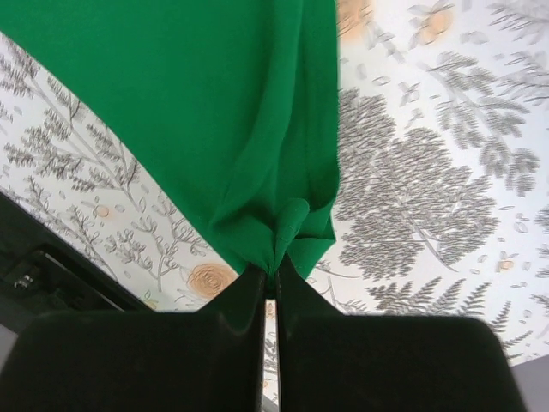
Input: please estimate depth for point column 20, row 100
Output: ~7.8 inches.
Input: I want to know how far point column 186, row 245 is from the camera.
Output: ~9.7 inches.
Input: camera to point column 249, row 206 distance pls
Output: ~6.6 inches.
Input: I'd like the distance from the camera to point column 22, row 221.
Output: ~9.6 inches.
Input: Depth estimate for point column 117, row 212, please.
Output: ~9.3 inches.
